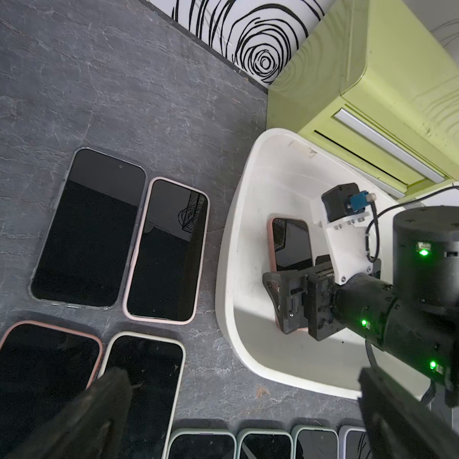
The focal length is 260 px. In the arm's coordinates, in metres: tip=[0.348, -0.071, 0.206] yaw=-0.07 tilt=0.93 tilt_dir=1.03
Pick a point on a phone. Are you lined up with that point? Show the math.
Phone: at (82, 260)
Spot straight below the gripper: (141, 345)
Gap right in the image ≈ -0.061 m
Gap up in the image ≈ 0.074 m
Image right, in the arm's axes = (cos(yaw), sin(yaw)) = (cos(-0.07), sin(-0.07)) = (0.998, -0.070)
Image up, in the arm's axes = (-sin(yaw), cos(yaw)) = (0.070, 0.998)
Move = gap right × image right + gap up × image up = -0.061 × (0.998, -0.070) + 0.074 × (0.070, 0.998) = (-0.056, 0.078) m
Target = tip + move = (0.348, -0.071) + (-0.056, 0.078) = (0.292, 0.007) m
Distance to move = √((-0.056)² + 0.078²) = 0.096 m
Lined up (within 0.02 m)? 0.096 ≥ 0.02, so no
